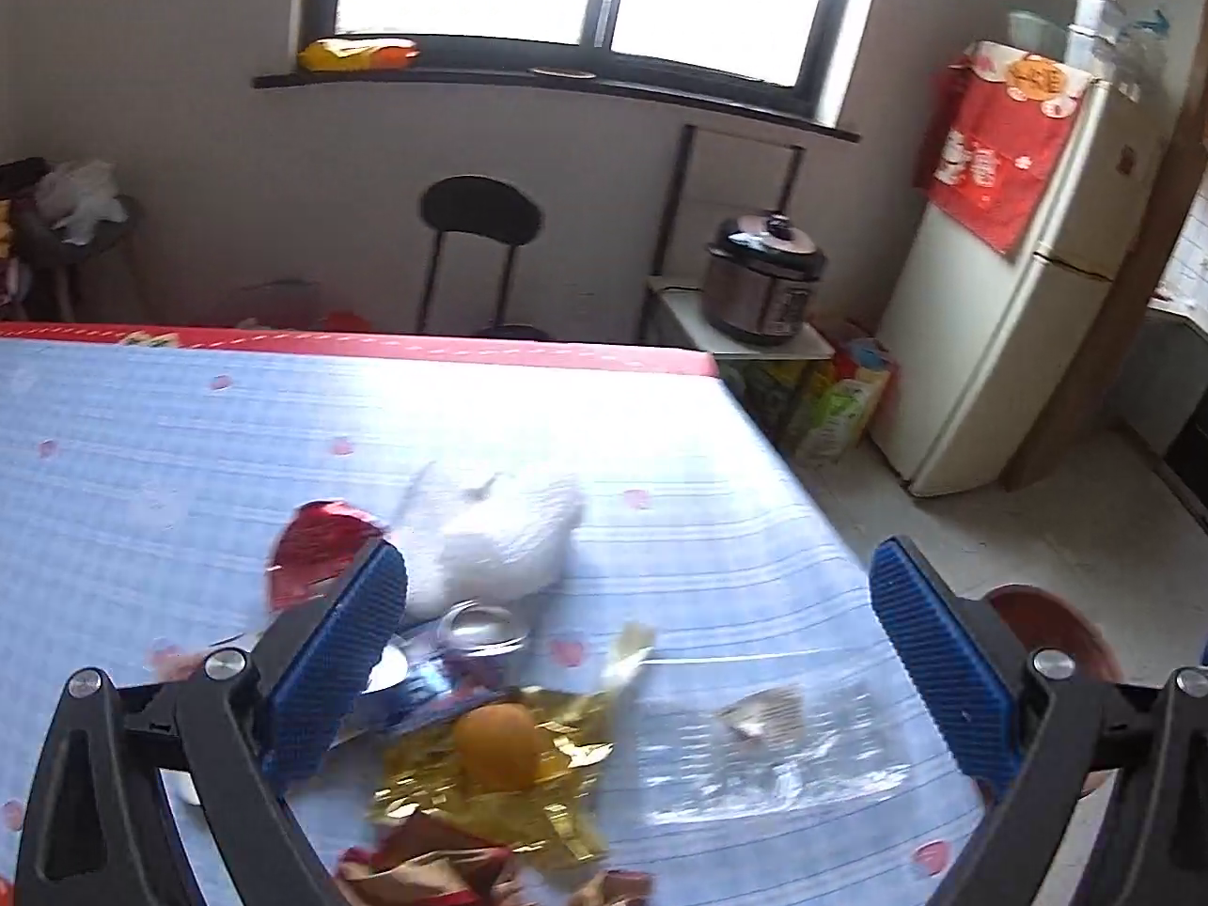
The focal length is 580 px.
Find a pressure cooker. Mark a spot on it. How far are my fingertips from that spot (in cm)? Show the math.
Where the fingertips would meet: pixel (639, 535), depth ≈ 13.1 cm
Pressure cooker: pixel (767, 266), depth ≈ 124.3 cm
Forward = object depth - fingertip depth = 124.3 - 13.1 = 111.2 cm
Right of the fingertips ≈ 28.1 cm
Down from the fingertips ≈ -29.5 cm
Distance = sqrt(forward^2 + right^2 + down^2) = sqrt(111.2^2 + 28.1^2 + (-29.5)^2) = 118.4 cm
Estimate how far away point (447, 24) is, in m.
1.14
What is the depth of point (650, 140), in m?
1.36
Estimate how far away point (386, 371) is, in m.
0.57
